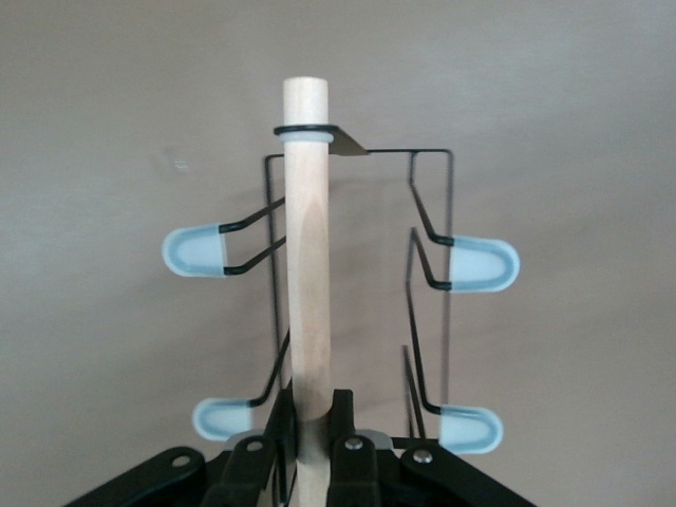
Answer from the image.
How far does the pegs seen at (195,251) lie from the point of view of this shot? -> Looks like 6.0 inches.
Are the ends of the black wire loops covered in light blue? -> Yes, the ends of the wire loops have light blue covers.
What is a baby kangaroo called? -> A baby kangaroo is called a joey.
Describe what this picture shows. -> A pale wooden rod stands in front of a black wire rack with light blue tips, with black gripper jaws at the bottom and a plain greyish background.
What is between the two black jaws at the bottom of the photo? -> A pale wooden rod
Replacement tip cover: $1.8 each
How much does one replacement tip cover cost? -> One replacement tip cover costs $1.8.
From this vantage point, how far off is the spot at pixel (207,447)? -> Looks like 17.9 inches.
